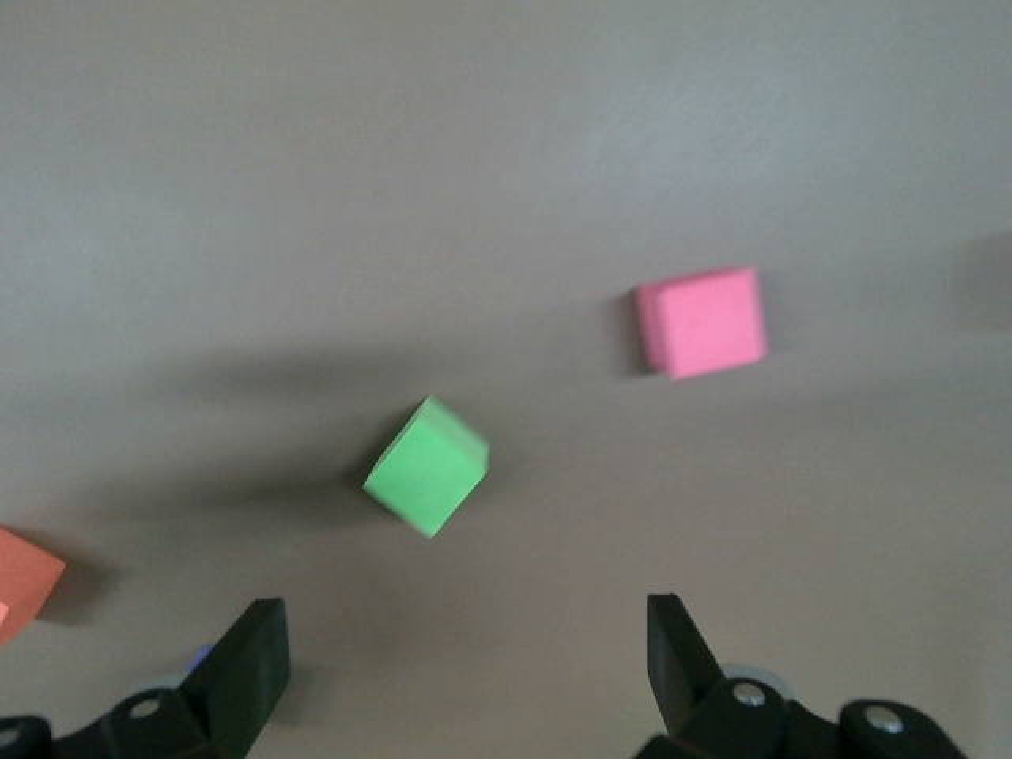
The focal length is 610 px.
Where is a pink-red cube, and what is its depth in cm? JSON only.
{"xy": [701, 320], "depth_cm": 38.7}
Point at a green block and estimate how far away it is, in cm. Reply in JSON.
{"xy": [434, 462], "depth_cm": 39.9}
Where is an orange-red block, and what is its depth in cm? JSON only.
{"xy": [29, 573], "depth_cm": 44.7}
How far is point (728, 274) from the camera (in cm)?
38.3
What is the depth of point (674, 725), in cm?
12.5
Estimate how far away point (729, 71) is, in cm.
41.2
